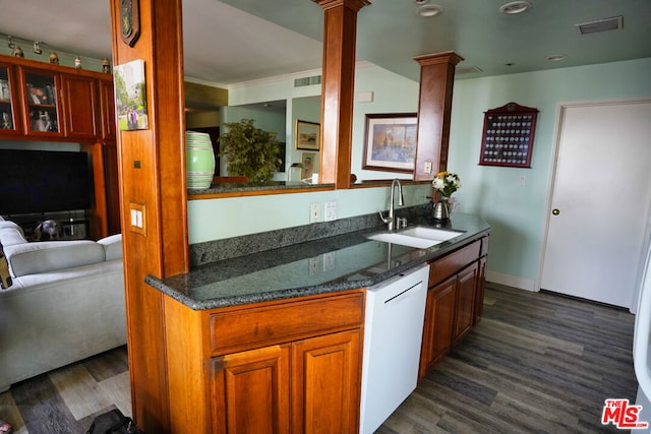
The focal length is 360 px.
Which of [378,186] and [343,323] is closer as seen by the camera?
[343,323]

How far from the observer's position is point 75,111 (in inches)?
176

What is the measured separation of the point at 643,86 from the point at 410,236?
2656mm

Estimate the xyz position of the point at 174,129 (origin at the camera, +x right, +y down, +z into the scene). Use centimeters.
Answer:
(-57, -33, 135)

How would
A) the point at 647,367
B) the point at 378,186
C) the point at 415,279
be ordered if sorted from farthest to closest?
the point at 378,186, the point at 415,279, the point at 647,367

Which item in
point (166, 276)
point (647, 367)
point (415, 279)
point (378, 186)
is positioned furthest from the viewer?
point (378, 186)

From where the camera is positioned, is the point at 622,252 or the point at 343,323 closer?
the point at 343,323

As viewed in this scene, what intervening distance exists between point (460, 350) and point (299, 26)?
9.01 feet

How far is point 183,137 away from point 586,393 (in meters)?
2.74

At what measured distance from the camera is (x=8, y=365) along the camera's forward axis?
2.03 metres

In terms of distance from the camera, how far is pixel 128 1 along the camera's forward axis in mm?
1347

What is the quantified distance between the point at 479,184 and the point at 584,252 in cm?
126

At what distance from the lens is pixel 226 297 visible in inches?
47.9

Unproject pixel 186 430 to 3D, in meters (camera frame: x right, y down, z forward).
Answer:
(-0.53, 0.82, 1.37)

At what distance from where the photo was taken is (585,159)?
142 inches

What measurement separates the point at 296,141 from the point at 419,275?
4514mm

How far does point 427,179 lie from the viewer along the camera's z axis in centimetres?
345

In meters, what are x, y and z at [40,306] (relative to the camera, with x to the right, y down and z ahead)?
(-1.66, 0.52, 2.08)

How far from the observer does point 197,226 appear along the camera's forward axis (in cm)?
153

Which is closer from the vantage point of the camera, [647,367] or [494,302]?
[647,367]

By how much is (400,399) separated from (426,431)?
0.20 meters

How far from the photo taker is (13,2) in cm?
320

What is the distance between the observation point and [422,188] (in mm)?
3338
